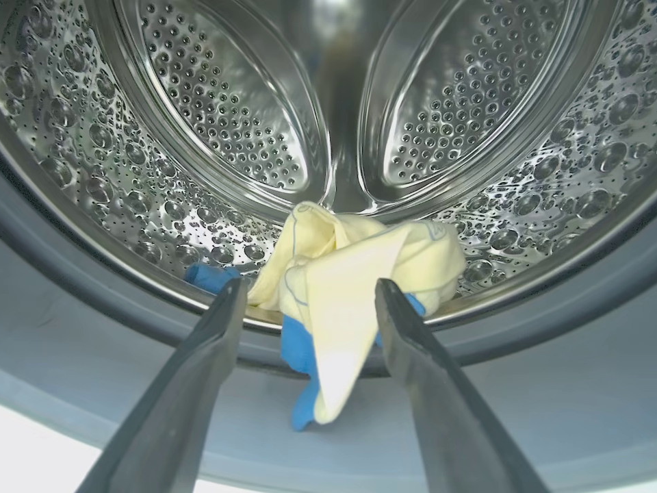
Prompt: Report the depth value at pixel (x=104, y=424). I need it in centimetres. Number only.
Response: 14.3

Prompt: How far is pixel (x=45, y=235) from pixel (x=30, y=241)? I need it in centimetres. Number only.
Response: 0.9

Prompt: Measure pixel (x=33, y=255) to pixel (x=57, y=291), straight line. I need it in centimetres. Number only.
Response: 2.6

